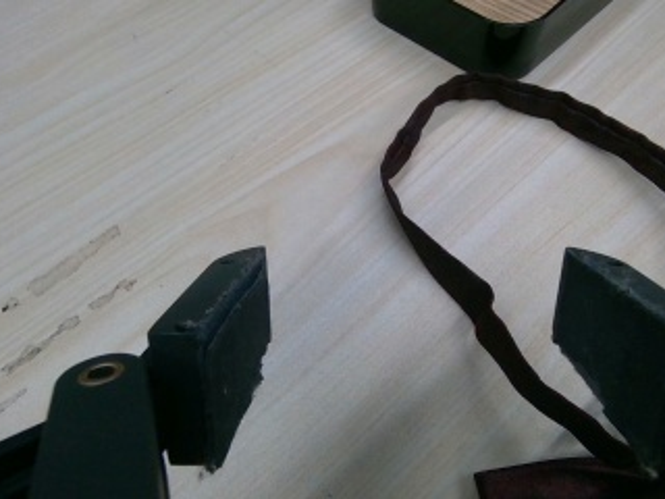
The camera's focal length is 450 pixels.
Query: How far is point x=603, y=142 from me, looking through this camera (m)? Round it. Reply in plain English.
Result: Along the camera's viewing axis, point x=603, y=142 is 0.18 m out.
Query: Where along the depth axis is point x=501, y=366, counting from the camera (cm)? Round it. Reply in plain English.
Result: Point x=501, y=366 is at a depth of 14 cm.
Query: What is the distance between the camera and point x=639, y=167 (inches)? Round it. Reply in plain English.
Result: The camera is separated from point x=639, y=167 by 7 in.
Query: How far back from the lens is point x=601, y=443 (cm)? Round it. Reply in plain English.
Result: The camera is separated from point x=601, y=443 by 12 cm.
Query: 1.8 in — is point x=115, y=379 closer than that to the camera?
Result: No
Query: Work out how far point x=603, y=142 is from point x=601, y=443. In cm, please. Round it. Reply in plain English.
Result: The actual distance between point x=603, y=142 and point x=601, y=443 is close to 12 cm.
